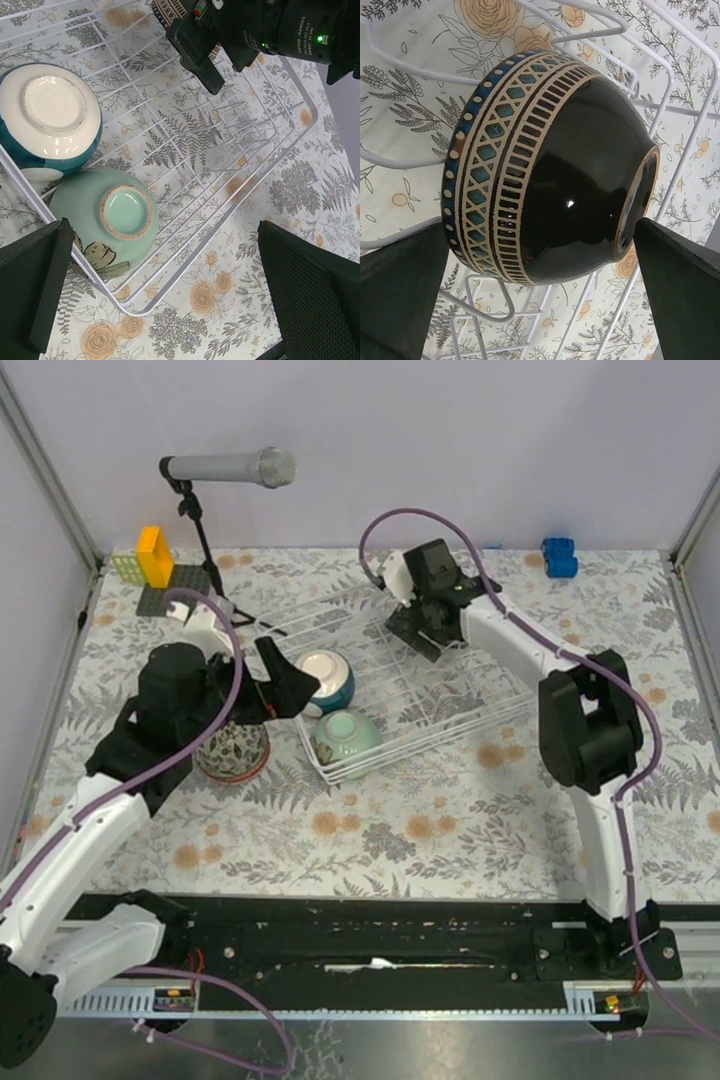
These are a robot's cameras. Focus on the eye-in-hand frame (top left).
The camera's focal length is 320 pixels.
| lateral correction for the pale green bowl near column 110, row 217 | Left. |
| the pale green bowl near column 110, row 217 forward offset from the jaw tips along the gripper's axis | 8 centimeters. |
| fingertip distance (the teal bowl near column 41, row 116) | 18 centimeters. |
